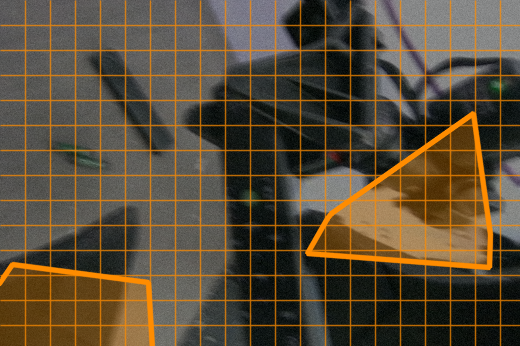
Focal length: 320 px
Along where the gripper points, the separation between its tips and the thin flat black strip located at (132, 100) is 26.5 cm.
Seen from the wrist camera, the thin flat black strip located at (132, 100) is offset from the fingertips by 12.0 cm left.
